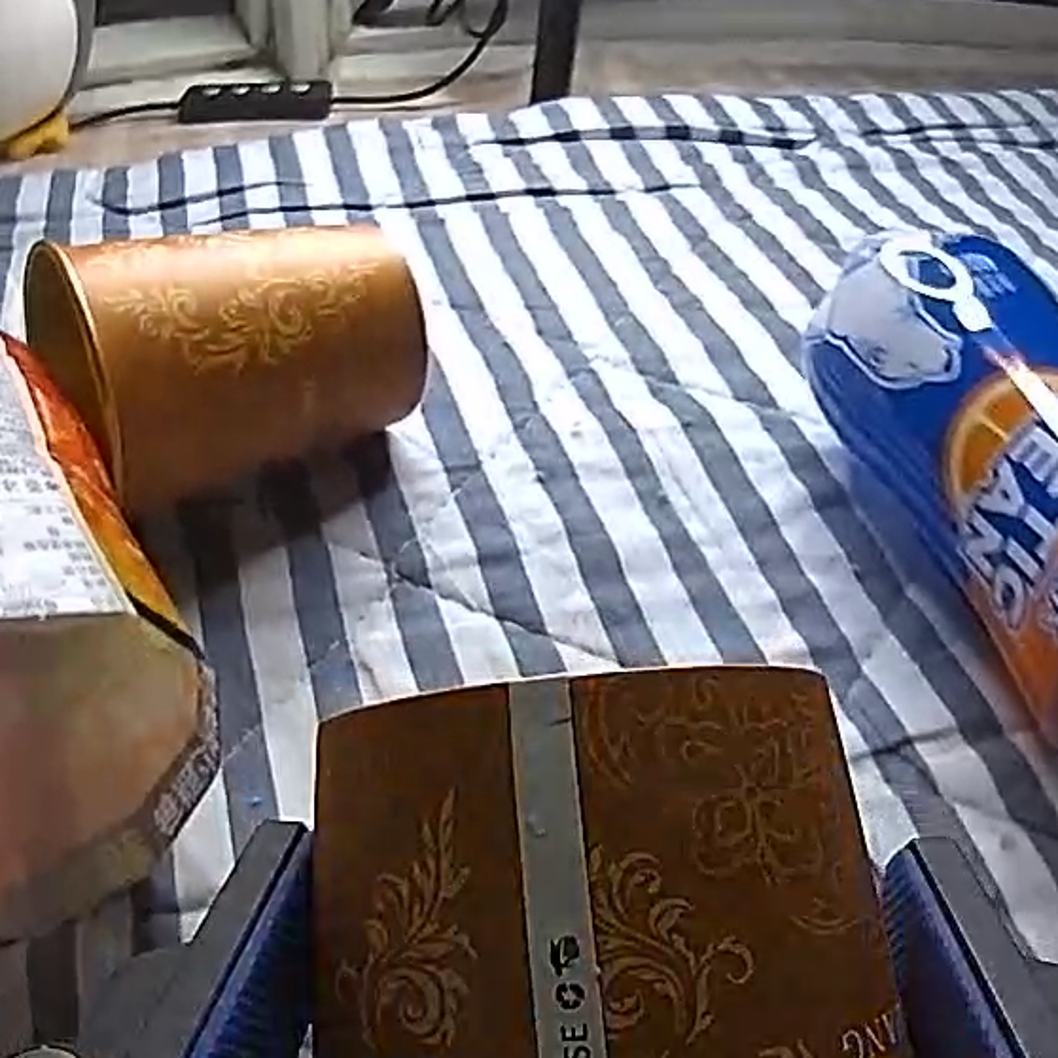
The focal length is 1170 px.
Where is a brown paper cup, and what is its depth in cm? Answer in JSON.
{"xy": [218, 356], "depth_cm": 23.7}
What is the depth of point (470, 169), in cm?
41.2
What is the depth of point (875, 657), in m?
0.256
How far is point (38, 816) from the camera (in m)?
0.171
